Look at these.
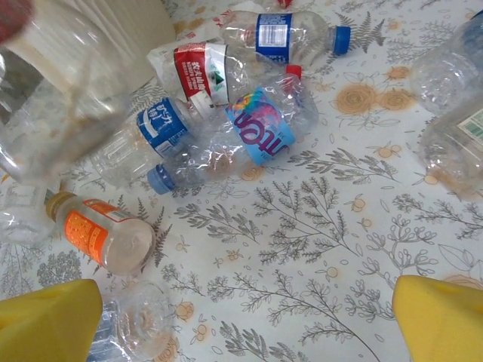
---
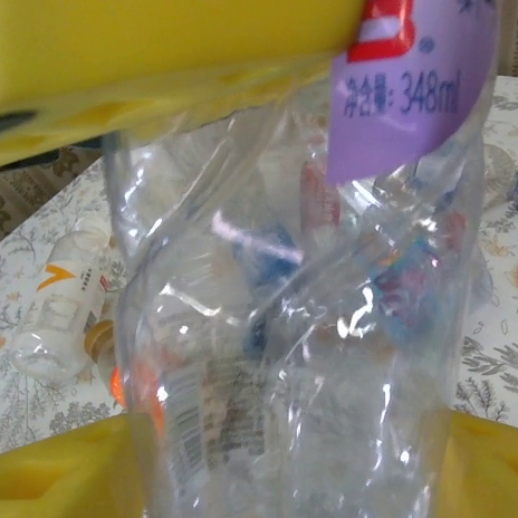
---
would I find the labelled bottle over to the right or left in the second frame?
left
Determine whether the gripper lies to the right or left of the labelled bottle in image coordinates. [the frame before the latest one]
right
